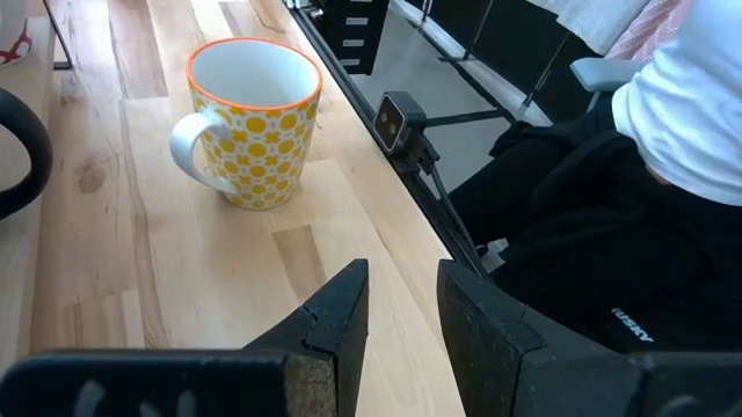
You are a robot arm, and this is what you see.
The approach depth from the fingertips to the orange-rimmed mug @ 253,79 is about 196mm.
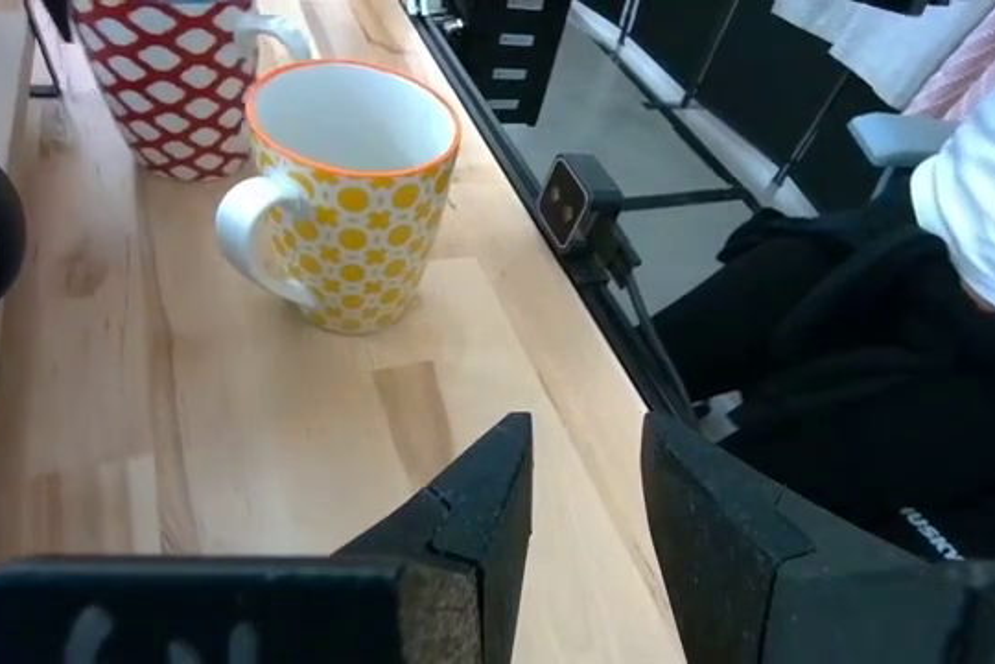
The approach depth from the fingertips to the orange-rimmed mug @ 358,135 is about 198mm.
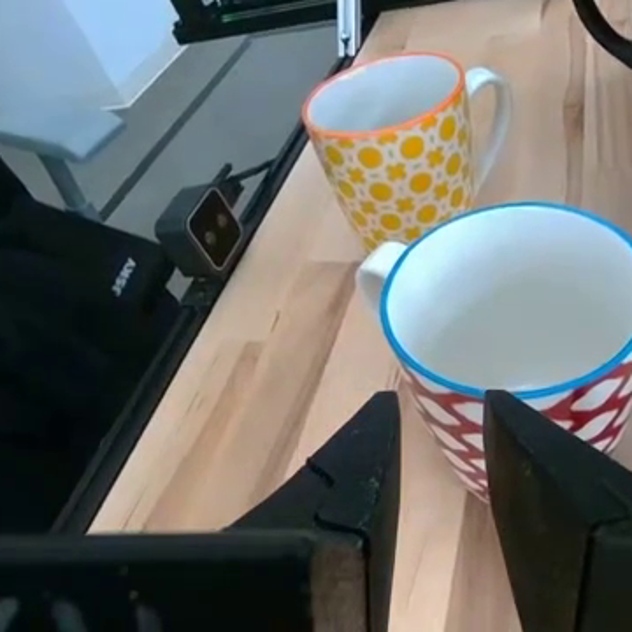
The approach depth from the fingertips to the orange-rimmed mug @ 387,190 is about 198mm.
